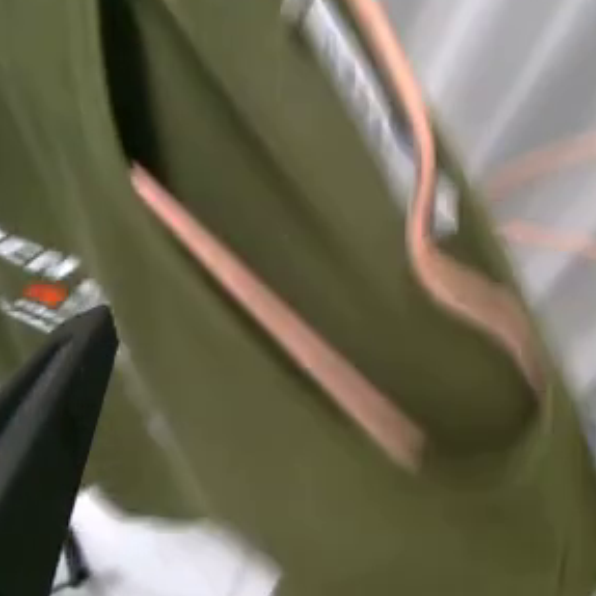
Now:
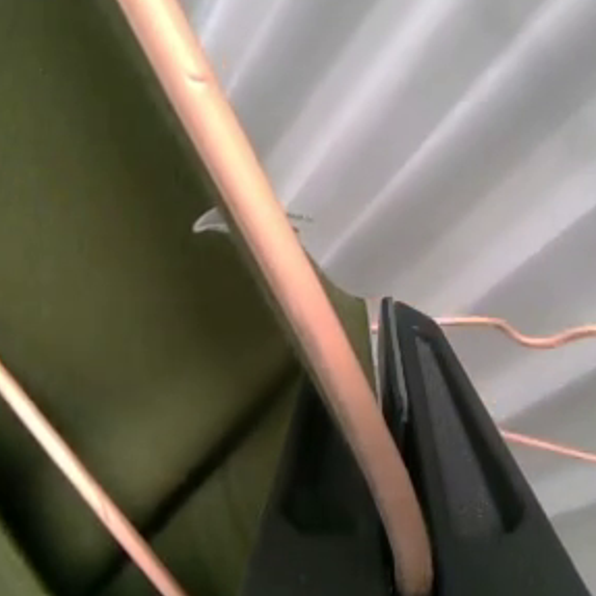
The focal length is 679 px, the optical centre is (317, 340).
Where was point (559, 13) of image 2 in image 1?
out of view
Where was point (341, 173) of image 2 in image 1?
[460, 97]
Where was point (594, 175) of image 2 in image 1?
out of view
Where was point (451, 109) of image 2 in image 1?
out of view
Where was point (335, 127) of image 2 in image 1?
[445, 52]
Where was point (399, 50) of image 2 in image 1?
out of view
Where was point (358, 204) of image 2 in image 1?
[483, 124]
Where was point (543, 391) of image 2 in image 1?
out of view
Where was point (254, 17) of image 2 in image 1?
out of view
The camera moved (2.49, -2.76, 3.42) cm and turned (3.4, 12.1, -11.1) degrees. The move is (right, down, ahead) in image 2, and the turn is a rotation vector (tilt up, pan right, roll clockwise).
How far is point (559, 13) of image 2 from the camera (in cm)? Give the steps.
Same point in image 1: out of view, so can't triangulate
Estimated depth ≈ 91.8 cm
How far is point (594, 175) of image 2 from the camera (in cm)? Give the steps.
Same point in image 1: out of view, so can't triangulate
Estimated depth ≈ 94.2 cm
